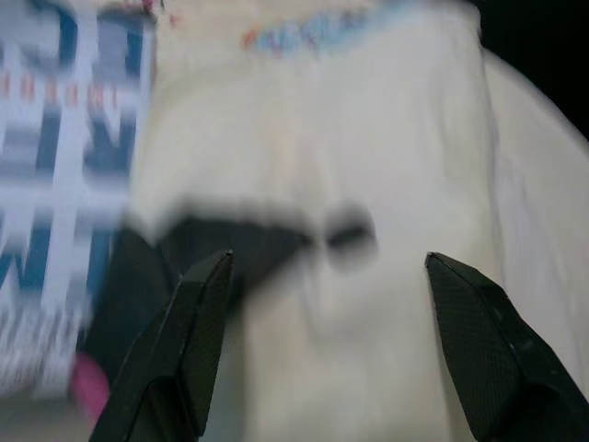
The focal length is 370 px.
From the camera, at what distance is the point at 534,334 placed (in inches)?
2.88

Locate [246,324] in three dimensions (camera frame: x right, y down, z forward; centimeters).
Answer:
(-1.5, 3.4, 12.0)

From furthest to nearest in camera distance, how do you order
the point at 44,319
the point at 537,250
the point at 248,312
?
the point at 537,250, the point at 44,319, the point at 248,312

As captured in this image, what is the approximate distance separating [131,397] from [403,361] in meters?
0.07

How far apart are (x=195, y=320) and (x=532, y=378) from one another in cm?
6.3

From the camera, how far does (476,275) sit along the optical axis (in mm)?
90

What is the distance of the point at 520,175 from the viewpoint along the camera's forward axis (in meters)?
0.23

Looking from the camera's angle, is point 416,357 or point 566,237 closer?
point 416,357

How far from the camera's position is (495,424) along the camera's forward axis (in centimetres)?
7.3

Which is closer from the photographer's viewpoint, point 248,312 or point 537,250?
point 248,312

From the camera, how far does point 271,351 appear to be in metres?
0.12

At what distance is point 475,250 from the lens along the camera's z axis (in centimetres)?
13.2

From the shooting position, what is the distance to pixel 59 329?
0.15 m

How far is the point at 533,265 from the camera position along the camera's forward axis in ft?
0.66

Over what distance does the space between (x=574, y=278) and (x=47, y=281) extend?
0.27m

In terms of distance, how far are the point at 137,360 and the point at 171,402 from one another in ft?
0.03

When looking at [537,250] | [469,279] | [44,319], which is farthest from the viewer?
[537,250]

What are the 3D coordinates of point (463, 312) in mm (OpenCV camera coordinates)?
(40, 22, 89)

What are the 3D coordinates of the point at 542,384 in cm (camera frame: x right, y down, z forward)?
(4.3, 2.8, 6.5)

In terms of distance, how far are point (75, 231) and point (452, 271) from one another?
0.16m

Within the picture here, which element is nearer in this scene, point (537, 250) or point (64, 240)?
point (64, 240)

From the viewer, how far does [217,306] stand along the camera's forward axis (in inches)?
3.68
